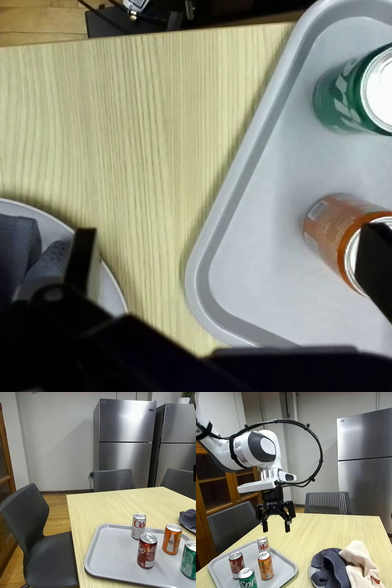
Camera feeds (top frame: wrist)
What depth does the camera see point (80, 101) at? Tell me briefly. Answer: Point (80, 101) appears at a camera distance of 15.7 inches.
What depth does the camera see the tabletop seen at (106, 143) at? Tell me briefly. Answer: The tabletop seen at (106, 143) appears at a camera distance of 15.9 inches.
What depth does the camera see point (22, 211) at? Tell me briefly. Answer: Point (22, 211) appears at a camera distance of 15.7 inches.
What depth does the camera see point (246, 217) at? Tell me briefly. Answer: Point (246, 217) appears at a camera distance of 16.2 inches.
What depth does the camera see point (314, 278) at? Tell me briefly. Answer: Point (314, 278) appears at a camera distance of 16.5 inches.
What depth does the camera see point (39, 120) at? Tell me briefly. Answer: Point (39, 120) appears at a camera distance of 15.8 inches.
